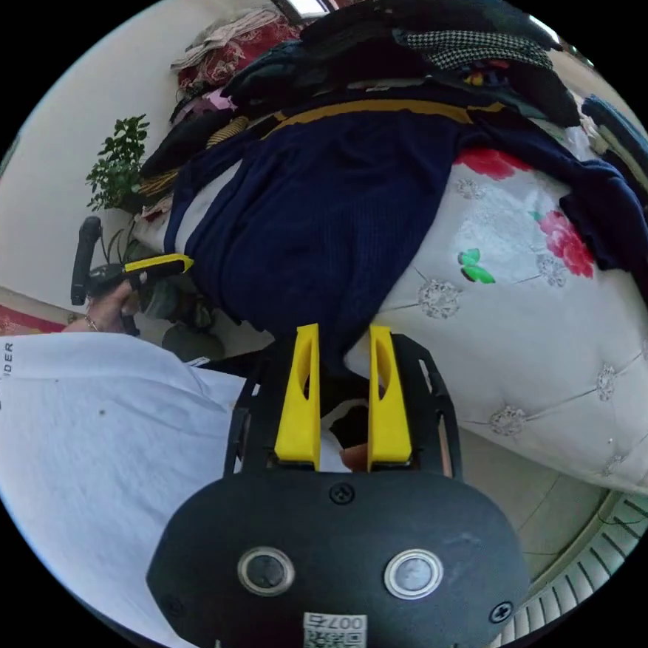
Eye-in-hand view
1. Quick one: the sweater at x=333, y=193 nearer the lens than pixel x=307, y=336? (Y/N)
N
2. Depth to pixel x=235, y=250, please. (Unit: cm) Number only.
26.9
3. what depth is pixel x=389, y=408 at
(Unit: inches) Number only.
2.7
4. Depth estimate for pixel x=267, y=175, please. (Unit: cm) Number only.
29.2
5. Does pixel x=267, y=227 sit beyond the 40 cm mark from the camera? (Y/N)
N
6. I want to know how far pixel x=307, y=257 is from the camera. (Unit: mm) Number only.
214
